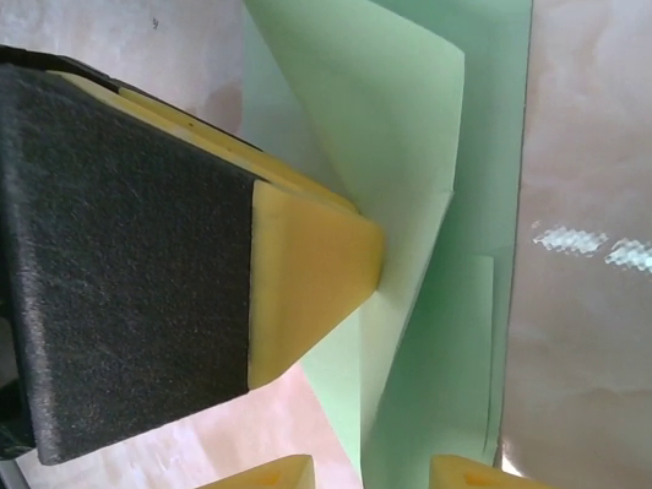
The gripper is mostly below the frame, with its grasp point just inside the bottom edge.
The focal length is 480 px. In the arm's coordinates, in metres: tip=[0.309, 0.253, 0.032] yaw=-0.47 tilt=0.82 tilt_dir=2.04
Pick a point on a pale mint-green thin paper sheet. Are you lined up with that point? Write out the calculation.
Pale mint-green thin paper sheet: pixel (374, 81)
Going straight down, the gripper lands at: (436, 449)
Error right in the picture ~ -0.015 m
Error up in the picture ~ 0.087 m
Picture right, in the arm's axes = (cos(yaw), sin(yaw)) = (cos(-0.47), sin(-0.47)) = (0.892, -0.453)
Picture up, in the arm's axes = (-sin(yaw), cos(yaw)) = (0.453, 0.892)
Move = error right * picture right + error up * picture up = -0.015 * (0.892, -0.453) + 0.087 * (0.453, 0.892) = (0.026, 0.084) m
New position = tip + move = (0.309, 0.253) + (0.026, 0.084) = (0.335, 0.337) m
Distance to move = sqrt(0.026**2 + 0.084**2) = 0.088 m
Lined up (within 0.02 m)? 0.088 >= 0.02, so no
